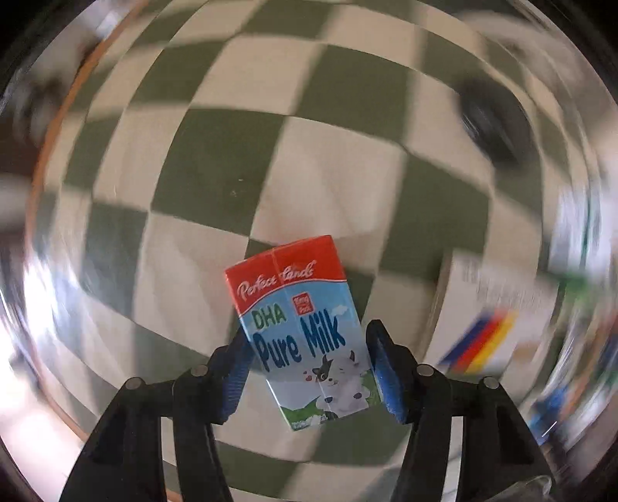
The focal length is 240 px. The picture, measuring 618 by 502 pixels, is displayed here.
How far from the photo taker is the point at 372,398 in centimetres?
10.2

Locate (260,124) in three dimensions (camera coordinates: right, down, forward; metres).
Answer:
(-0.028, -0.074, 0.109)

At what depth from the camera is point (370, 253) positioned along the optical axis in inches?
4.48

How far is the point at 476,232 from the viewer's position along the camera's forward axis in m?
0.111

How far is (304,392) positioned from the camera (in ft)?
0.328

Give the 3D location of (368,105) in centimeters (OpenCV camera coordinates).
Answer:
(3.1, -8.7, 10.7)

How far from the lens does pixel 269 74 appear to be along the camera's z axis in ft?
0.348

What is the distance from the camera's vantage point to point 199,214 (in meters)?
0.113

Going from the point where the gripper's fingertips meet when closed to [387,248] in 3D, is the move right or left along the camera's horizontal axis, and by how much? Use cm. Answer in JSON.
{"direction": "right", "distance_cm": 3.8}

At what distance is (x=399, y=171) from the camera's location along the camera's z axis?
110 millimetres

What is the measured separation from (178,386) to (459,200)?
0.508ft

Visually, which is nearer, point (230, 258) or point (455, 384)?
point (455, 384)

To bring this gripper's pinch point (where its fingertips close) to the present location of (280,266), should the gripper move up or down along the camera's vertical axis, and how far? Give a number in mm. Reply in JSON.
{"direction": "up", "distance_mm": 33}

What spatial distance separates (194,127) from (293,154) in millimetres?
64

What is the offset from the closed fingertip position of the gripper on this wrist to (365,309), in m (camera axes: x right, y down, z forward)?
(0.027, -0.012, -0.015)

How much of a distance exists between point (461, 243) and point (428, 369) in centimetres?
7.5

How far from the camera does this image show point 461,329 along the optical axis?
11.6 centimetres

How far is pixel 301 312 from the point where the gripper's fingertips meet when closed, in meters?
0.032

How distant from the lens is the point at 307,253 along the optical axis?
0.340ft

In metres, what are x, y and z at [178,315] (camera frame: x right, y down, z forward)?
(-0.076, 0.030, 0.118)

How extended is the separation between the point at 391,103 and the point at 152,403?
0.177 metres

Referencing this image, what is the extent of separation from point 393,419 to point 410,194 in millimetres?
136

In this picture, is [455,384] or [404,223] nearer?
[455,384]

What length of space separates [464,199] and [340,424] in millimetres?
152

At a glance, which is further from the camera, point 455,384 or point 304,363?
point 304,363
